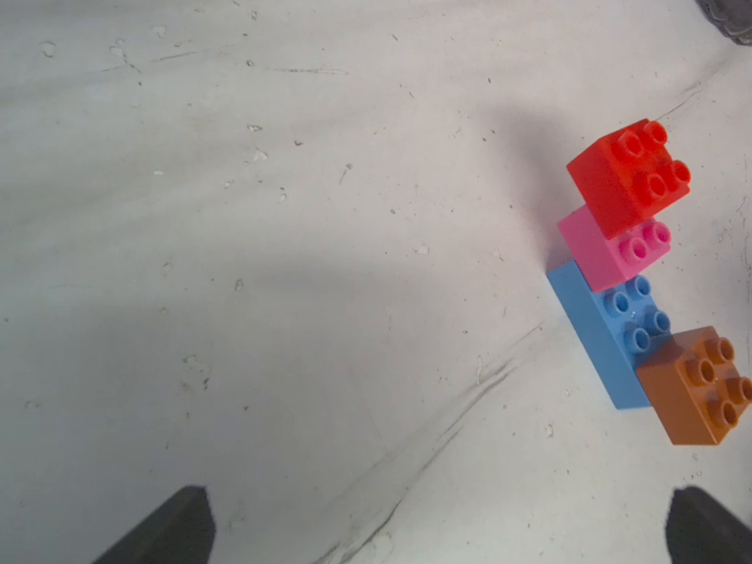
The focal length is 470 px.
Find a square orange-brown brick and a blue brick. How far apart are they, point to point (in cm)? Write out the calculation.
Square orange-brown brick: pixel (699, 392), depth ~ 17.4 cm
Blue brick: pixel (620, 323), depth ~ 19.3 cm
Gap across the image ~ 3.1 cm
Depth gap = 19.3 - 17.4 = 1.9 cm
Straight-line distance = sqrt(gap across the image**2 + depth gap**2) = sqrt(3.1**2 + 1.9**2) = 3.6 cm
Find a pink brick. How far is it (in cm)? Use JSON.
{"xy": [611, 260], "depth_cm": 17.8}
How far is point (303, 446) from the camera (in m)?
0.146
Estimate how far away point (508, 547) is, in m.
0.163
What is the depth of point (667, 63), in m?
0.310
